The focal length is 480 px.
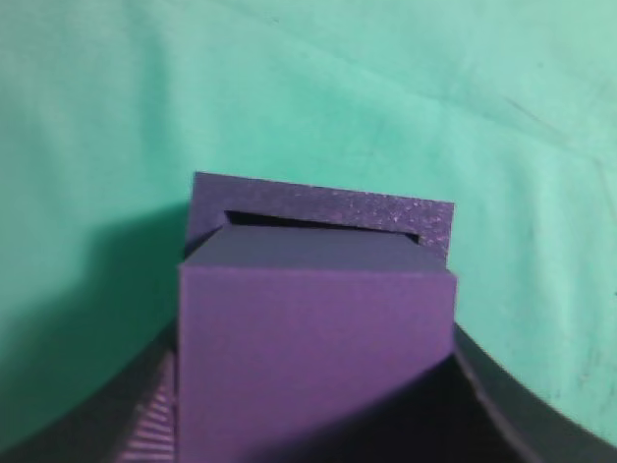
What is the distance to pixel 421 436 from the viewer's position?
97mm

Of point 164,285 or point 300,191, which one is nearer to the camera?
point 300,191

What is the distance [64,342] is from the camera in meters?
0.250

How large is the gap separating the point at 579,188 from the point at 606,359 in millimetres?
80

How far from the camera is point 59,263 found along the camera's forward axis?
248mm

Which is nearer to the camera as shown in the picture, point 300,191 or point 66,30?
point 300,191

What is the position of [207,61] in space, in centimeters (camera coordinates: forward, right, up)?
(23.7, -5.0, 8.4)

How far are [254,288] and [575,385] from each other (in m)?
0.198

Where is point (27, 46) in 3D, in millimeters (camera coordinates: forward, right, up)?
(246, -143, 94)

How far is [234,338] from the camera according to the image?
9.9cm

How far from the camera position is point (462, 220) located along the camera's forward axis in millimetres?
231

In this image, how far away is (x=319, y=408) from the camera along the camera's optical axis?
10.4cm

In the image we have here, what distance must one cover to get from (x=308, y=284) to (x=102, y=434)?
0.045 meters

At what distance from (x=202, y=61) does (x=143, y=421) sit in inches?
7.83

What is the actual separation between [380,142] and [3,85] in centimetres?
19.4

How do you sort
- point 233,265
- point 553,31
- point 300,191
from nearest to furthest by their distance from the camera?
point 233,265, point 300,191, point 553,31

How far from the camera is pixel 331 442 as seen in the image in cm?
10.5

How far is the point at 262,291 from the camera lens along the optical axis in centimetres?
9.9

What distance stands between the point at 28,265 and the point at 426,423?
0.228m

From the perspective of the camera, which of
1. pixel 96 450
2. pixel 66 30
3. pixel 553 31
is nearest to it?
pixel 96 450

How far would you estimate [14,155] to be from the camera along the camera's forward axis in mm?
248

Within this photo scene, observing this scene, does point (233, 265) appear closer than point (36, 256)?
Yes

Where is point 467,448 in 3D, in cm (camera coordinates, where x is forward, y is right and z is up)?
(7.6, 2.4, -3.3)
